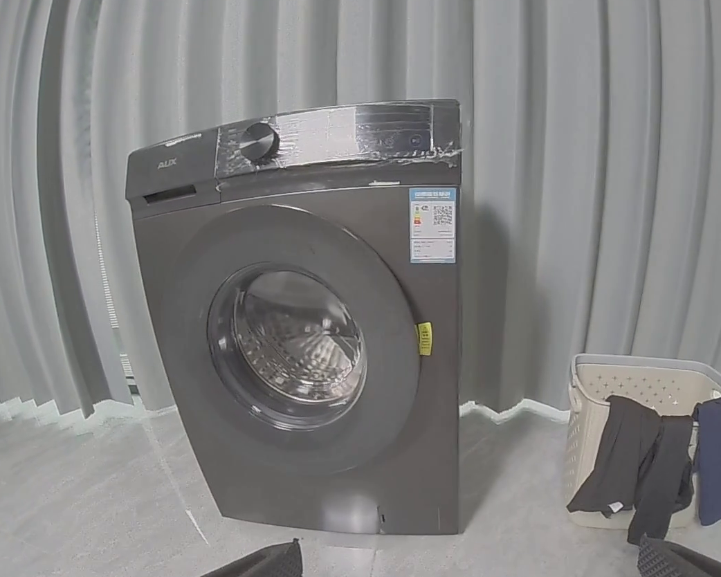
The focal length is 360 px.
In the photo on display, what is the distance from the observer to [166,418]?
4.502 feet

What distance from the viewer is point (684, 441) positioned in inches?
16.98

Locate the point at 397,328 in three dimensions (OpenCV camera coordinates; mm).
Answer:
(53, 57, 524)

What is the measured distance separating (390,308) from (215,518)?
2.444ft

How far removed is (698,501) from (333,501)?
0.793 meters

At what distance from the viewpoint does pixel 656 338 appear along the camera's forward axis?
95.1cm

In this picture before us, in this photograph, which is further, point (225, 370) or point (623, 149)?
point (623, 149)

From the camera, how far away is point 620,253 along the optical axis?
0.938 meters

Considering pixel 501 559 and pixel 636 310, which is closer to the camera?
pixel 501 559

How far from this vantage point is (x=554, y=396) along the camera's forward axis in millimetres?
1072

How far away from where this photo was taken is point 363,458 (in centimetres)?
58.3

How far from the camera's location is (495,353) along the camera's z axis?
107.9cm

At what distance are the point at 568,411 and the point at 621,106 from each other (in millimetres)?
1027

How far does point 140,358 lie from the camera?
137.2 centimetres

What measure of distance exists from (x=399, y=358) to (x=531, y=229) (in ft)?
2.386

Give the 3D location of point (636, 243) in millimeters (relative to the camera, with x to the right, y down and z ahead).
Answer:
(811, -176, 890)

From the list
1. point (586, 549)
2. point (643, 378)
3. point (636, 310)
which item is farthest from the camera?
point (636, 310)

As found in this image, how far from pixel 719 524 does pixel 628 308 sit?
69.8 centimetres

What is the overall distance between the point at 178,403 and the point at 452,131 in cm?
71.6

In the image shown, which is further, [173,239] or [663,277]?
[663,277]

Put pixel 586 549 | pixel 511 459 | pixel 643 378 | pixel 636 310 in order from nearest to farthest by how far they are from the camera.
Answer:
pixel 586 549, pixel 643 378, pixel 511 459, pixel 636 310

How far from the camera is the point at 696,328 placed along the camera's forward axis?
91.3 cm

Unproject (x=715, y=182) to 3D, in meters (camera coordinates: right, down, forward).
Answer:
(1.120, -0.430, 0.826)
